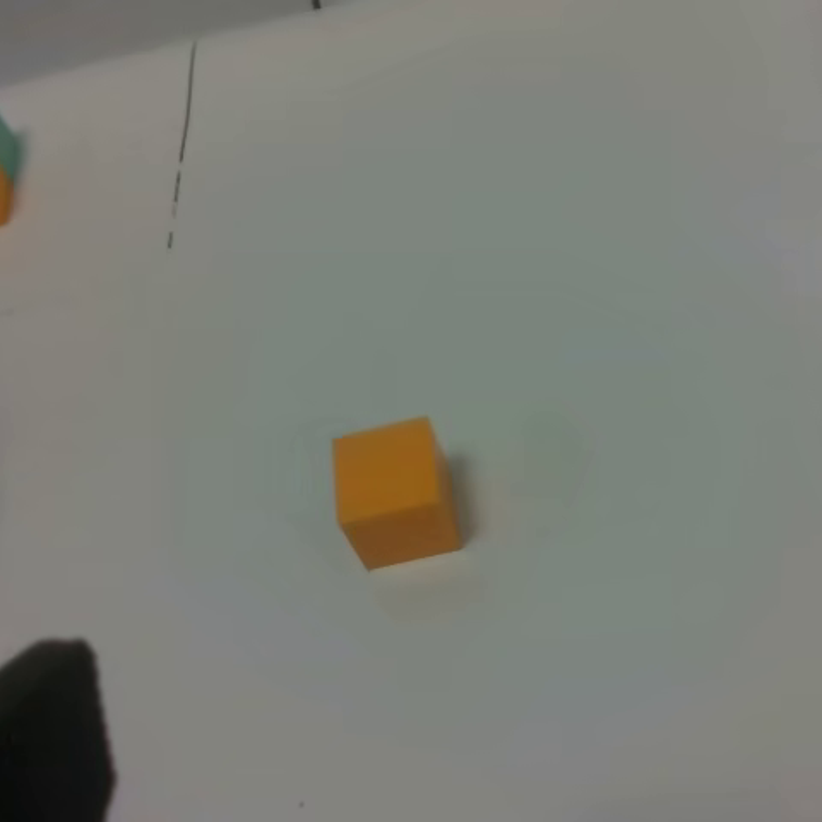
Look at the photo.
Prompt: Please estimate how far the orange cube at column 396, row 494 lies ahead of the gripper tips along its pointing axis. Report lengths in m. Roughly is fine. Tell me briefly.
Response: The approach-axis offset between the TCP and the orange cube at column 396, row 494 is 0.24m.

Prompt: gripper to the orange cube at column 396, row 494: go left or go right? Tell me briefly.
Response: In this image, the orange cube at column 396, row 494 sits on the gripper's left.

